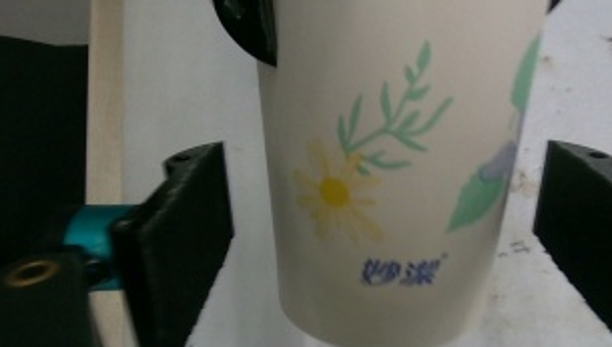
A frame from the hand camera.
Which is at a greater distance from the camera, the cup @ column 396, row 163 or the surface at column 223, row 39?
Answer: surface at column 223, row 39
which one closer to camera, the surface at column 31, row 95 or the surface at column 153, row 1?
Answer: surface at column 153, row 1
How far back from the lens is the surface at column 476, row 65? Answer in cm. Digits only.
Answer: 6.8
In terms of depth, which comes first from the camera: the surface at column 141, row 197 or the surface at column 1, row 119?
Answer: surface at column 141, row 197
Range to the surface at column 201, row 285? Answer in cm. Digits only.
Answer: 8.2
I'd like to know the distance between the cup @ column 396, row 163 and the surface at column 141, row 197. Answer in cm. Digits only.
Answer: 12.7
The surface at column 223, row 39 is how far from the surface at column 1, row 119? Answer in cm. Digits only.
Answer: 17.0
